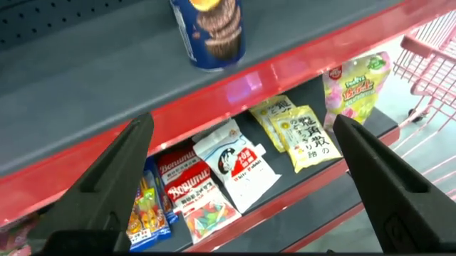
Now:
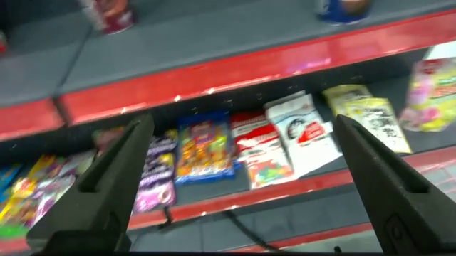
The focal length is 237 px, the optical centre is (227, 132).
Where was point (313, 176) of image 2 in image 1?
[256, 208]
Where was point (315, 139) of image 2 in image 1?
[250, 167]
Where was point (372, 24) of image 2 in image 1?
[250, 65]
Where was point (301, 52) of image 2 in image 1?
[174, 115]
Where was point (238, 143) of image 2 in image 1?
[169, 192]
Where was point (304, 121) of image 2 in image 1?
[234, 149]
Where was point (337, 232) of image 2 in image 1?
[300, 244]
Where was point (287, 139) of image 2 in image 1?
[221, 175]
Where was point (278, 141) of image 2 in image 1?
[211, 180]
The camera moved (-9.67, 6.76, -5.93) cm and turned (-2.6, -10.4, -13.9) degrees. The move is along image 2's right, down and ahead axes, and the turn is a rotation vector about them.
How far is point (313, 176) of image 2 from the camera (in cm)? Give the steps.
Same point in image 1: (256, 208)
Lens distortion: small
Without the rotation = (256, 208) rotated by (2.6, 10.4, 13.9) degrees = (281, 209)
Disparity in y = 209 - 176 = 33 px
Pixels from centre = 209 - 132 = 77 px
Depth = (focal length · move down - pixels from centre · move ahead) / disparity = (237 · 6.76 - 77 · (-5.93)) / 33 = (1602.12 - (-456.61)) / 33 = 2058.73 / 33 = 62.4 cm
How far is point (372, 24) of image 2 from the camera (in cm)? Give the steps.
Same point in image 1: (250, 65)
Lens distortion: small
Without the rotation = (250, 65) rotated by (2.6, 10.4, 13.9) degrees = (313, 64)
Disparity in x = 313 - 372 = -59 px
Pixels from centre = 313 - 227 = 86 px
Depth = (focal length · move right - pixels from centre · move ahead) / disparity = (237 · (-9.67) - 86 · (-5.93)) / (-59) = (-2291.79 - (-509.98)) / (-59) = -1781.81 / (-59) = 30.2 cm
